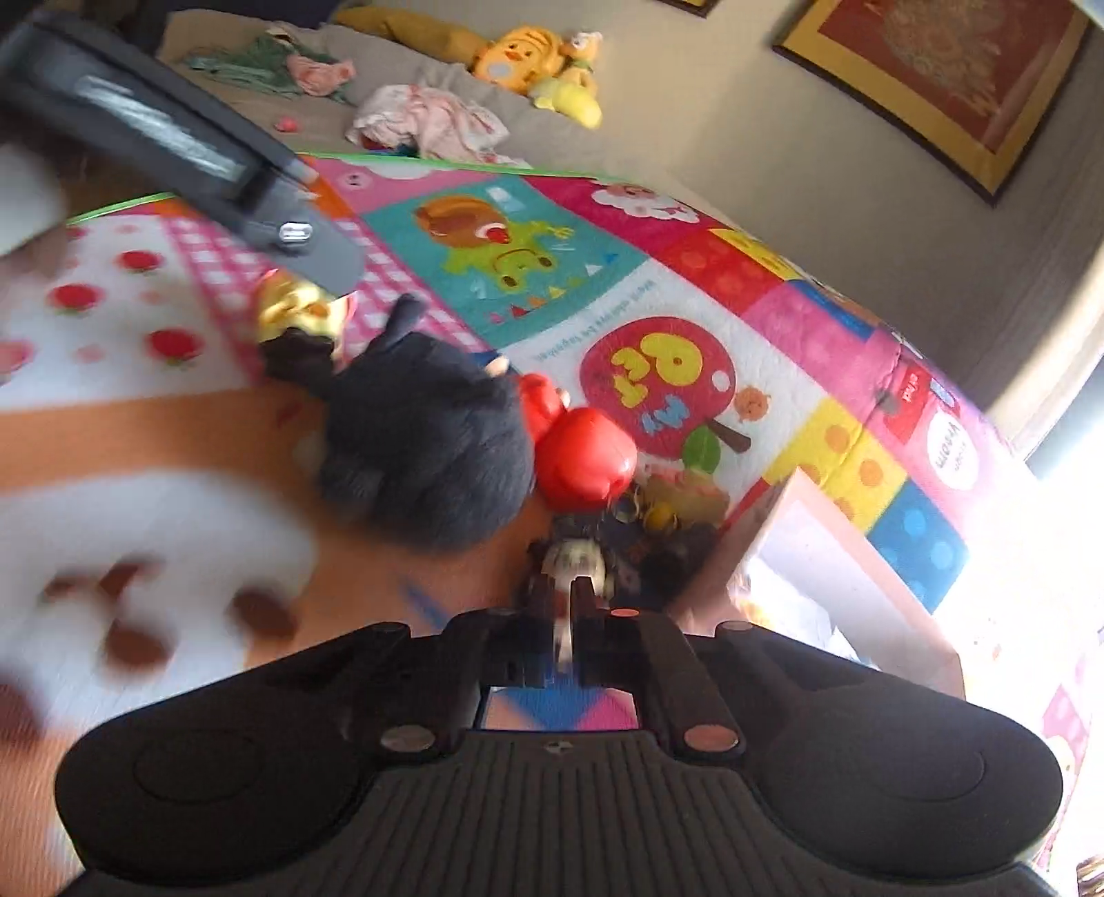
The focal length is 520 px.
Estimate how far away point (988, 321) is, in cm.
85.8
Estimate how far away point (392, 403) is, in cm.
16.0
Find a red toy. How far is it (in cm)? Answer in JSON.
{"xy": [586, 459], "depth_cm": 24.2}
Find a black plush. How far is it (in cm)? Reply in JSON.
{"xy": [428, 456], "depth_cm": 15.5}
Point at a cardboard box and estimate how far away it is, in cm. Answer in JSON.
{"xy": [848, 580], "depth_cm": 30.6}
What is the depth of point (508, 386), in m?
0.16
